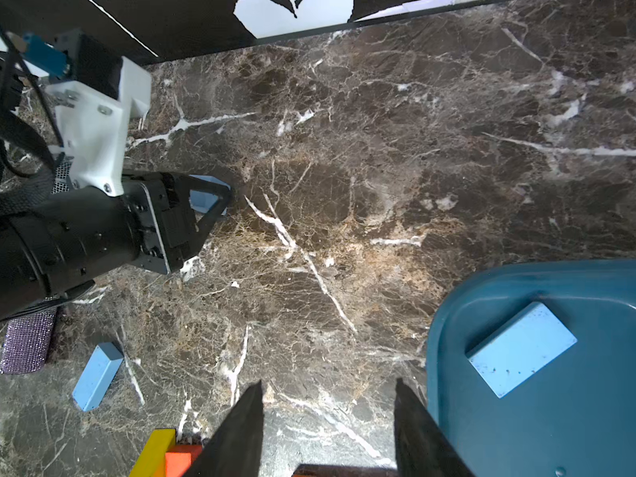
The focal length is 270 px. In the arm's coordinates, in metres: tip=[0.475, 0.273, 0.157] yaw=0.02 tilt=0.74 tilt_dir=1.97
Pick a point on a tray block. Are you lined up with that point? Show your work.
Tray block: pixel (520, 347)
Where the gripper would land if it went straight down: (379, 346)
Offset right in the image ≈ 0.095 m
Offset up in the image ≈ 0.006 m
Image right, in the arm's axes = (cos(yaw), sin(yaw)) = (cos(0.02), sin(0.02)) = (1.000, 0.020)
Image up, in the arm's axes = (-sin(yaw), cos(yaw)) = (-0.020, 1.000)
Move = offset right × image right + offset up × image up = 0.095 × (1.000, 0.020) + 0.006 × (-0.020, 1.000) = (0.095, 0.008) m
Target = tip + move = (0.475, 0.273) + (0.095, 0.008) = (0.570, 0.281) m
Length of the move = √(0.095² + 0.008²) = 0.095 m
Lined up (within 0.02 m)? 0.095 ≥ 0.02, so no
